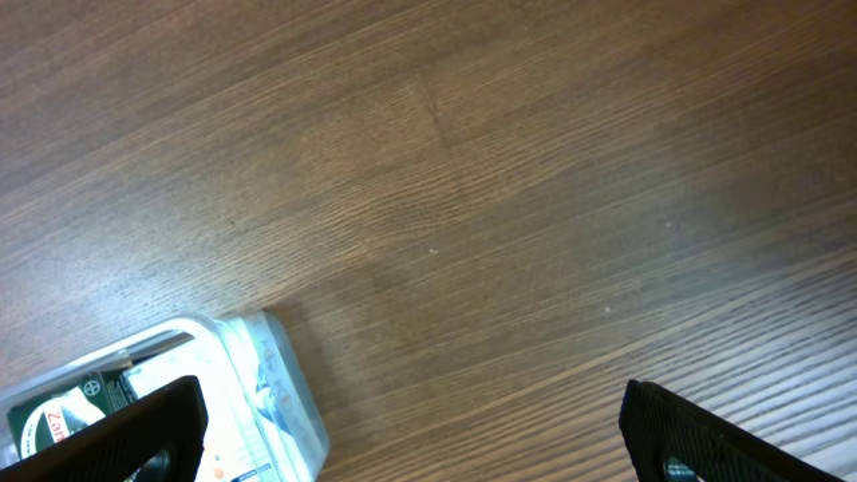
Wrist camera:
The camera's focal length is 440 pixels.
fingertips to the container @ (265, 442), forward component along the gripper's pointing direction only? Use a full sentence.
The container lies ahead of the gripper tips, along the gripper axis, by 0.106 m.
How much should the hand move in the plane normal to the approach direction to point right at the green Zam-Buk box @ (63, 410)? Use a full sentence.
The in-plane displacement from the gripper axis to the green Zam-Buk box @ (63, 410) amounts to 0.203 m left and 0.117 m down.
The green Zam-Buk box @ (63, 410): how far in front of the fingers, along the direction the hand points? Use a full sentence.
The approach depth from the fingertips to the green Zam-Buk box is about 0.107 m.
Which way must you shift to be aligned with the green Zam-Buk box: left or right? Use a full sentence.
To reach the green Zam-Buk box, the hand has to go left.
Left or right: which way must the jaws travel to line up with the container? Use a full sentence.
With respect to the fingers, the container is located on the left.
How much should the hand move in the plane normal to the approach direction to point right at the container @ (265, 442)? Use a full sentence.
To center the container @ (265, 442) on the tool axis, the gripper moves 0.092 m left and 0.139 m down.
